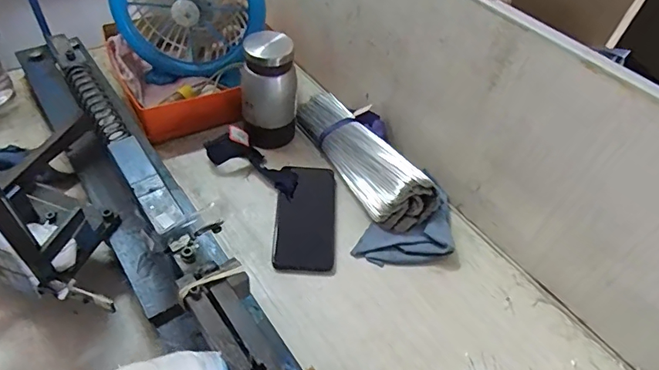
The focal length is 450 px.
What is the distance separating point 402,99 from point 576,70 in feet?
0.819

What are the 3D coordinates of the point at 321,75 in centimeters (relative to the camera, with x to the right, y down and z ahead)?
(-1.4, -17.8, 74.4)

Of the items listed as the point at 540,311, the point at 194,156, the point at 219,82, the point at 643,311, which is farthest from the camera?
the point at 219,82

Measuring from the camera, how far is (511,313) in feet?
1.800

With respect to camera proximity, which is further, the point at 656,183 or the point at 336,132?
the point at 336,132

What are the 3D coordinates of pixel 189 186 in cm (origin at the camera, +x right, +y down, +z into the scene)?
(-19.9, 0.2, 63.7)

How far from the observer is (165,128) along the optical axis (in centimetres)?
66.3

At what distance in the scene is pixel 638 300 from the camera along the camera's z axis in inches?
18.75

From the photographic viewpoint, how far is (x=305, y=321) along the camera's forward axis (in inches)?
20.50

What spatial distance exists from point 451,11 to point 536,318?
0.372 metres

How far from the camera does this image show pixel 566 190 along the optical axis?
19.80 inches

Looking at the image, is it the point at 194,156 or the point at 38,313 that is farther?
the point at 194,156

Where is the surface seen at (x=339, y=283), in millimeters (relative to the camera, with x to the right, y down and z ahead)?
(12, 120, 556)

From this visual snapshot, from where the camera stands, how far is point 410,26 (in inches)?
23.34

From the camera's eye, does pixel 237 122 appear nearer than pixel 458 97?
No

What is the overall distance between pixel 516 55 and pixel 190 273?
1.292ft

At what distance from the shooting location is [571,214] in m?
0.509

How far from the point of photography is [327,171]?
2.166 ft

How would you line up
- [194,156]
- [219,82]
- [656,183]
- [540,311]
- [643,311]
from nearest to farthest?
[656,183] < [643,311] < [540,311] < [194,156] < [219,82]

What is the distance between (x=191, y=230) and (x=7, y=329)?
0.866 feet

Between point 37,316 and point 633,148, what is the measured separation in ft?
2.056

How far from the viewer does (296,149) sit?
2.260 ft

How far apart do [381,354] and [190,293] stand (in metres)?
0.250
